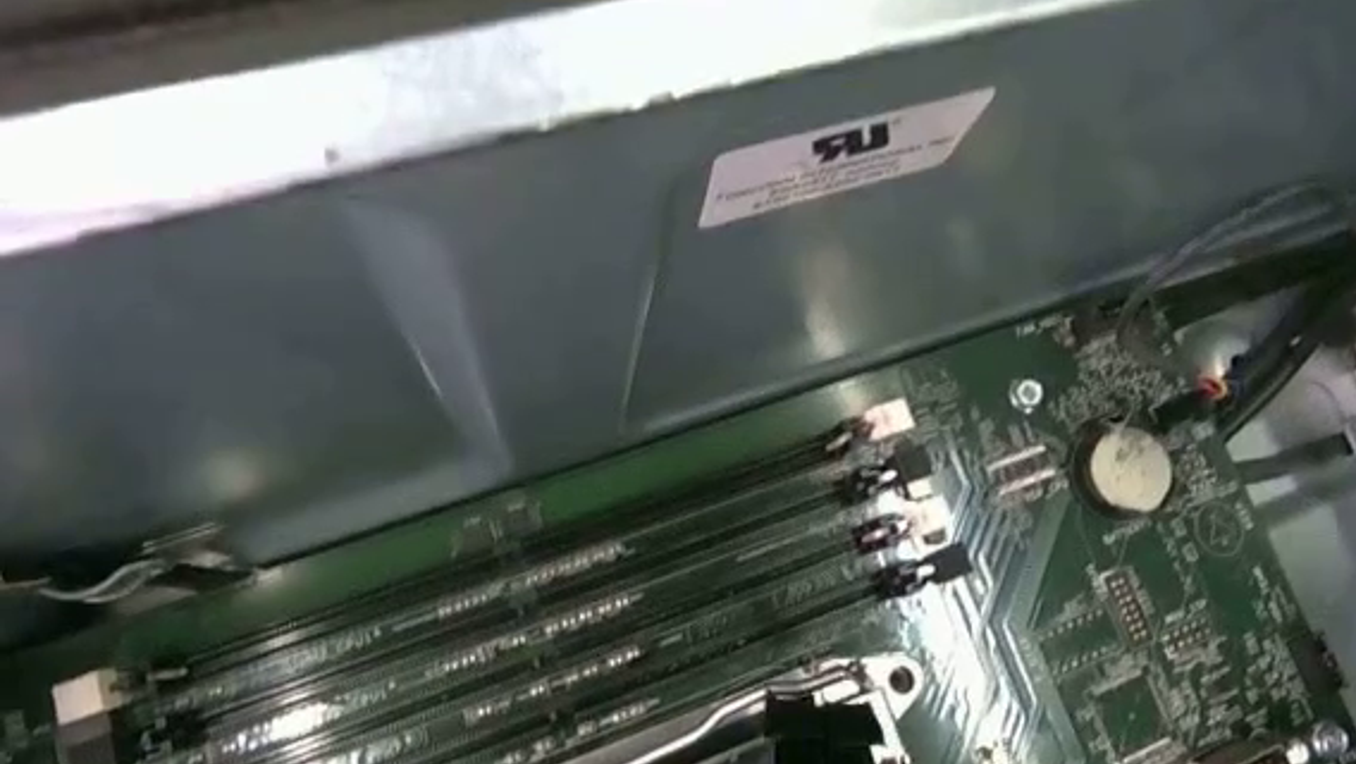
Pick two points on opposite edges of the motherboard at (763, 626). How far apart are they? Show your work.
Real size ≈ 25.5 cm
Edge pixels: (79, 632), (1302, 622)
Size in the image = sqrt((1302 - 79)^2 + (632 - 622)^2) = 1223 px
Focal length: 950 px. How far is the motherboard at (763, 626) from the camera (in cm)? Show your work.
Depth = focal length * real size / size in the image = 950 * 25.5 / 1223 = 19.8 cm
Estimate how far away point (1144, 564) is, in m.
0.214
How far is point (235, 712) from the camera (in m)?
0.170
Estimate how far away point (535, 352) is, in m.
0.125
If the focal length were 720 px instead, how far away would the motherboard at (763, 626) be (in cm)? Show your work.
Depth = focal length * real size / size in the image = 720 * 25.5 / 1223 = 15.0 cm
